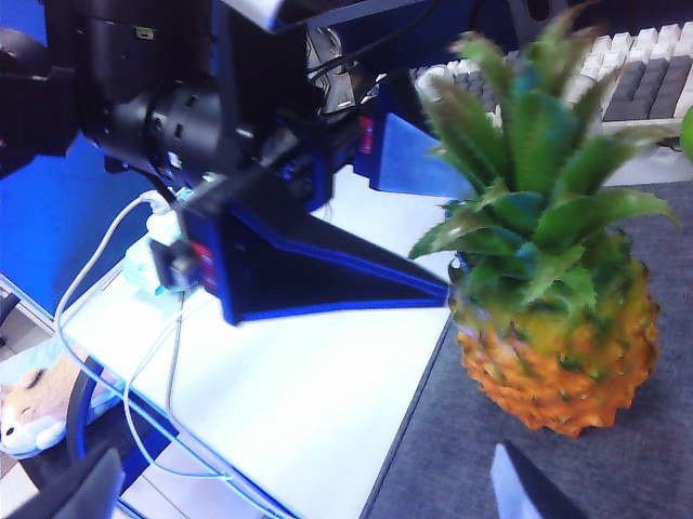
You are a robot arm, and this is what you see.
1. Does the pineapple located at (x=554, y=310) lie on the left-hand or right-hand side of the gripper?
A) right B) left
A
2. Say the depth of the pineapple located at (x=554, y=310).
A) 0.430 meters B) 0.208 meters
B
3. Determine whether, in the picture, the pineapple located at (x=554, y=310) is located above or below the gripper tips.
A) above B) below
A
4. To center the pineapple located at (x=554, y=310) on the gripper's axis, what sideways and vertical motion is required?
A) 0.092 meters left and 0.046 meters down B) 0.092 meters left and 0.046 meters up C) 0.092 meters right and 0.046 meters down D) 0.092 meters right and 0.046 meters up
C
